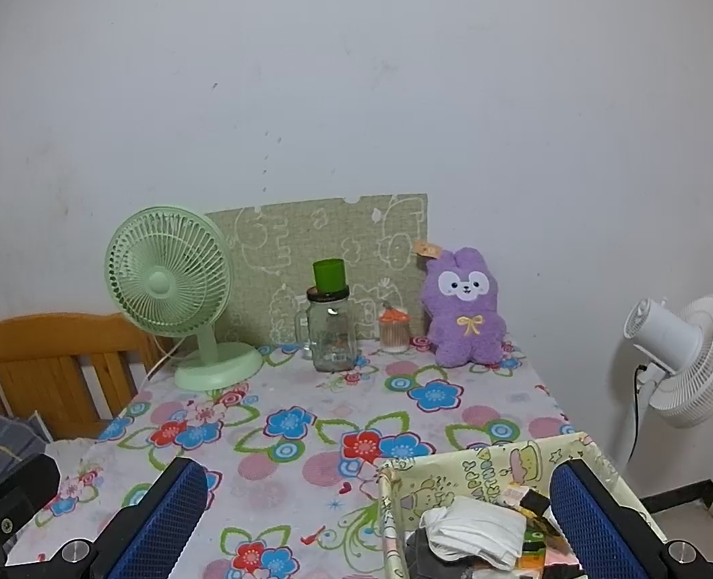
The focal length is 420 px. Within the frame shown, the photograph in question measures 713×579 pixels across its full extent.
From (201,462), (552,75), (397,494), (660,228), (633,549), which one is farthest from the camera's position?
(660,228)

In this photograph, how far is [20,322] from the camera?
0.816 m

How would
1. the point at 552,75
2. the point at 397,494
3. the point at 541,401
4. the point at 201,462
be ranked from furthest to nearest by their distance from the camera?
the point at 552,75, the point at 541,401, the point at 201,462, the point at 397,494

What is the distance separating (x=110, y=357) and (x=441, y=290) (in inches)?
29.27

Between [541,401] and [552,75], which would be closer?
[541,401]

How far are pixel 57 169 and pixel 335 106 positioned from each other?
647 millimetres

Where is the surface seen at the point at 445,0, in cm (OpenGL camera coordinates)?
(15.8, 56.2, -64.1)

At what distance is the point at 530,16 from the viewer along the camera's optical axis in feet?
2.086

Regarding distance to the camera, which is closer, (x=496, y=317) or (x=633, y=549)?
(x=633, y=549)

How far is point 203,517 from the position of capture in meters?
0.384

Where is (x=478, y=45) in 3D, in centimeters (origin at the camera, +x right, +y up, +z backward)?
(22.0, 47.0, -66.5)

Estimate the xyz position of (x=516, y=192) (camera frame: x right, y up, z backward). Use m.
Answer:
(0.302, 0.194, -0.742)

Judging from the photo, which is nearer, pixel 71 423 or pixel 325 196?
pixel 325 196

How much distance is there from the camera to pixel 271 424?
0.560 metres

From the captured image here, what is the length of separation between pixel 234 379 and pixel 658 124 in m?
1.006

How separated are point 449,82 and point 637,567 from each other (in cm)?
78.5

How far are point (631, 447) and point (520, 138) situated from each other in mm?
849

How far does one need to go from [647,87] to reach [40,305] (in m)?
1.503

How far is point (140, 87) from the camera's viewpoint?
70.3cm

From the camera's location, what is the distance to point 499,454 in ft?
1.047

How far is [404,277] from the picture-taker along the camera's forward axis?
800 mm

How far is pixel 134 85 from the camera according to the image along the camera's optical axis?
0.702m

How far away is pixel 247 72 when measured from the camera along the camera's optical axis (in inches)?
27.52
